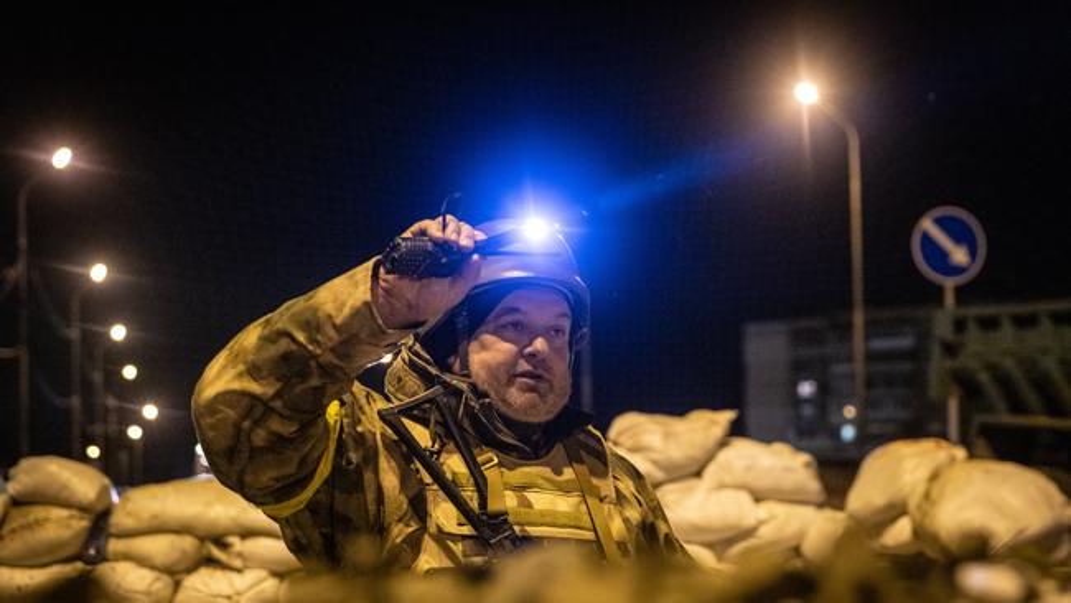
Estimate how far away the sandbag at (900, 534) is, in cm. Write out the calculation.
Edge pixels: (876, 545), (919, 545)
Actual size ≈ 24.0 cm
Size in the image = 919 − 876 = 43 px
Focal length ≈ 1120 px
Distance from the camera = focal length × actual size / size in the image = 1120 × 24.0 / 43 = 625.1 cm
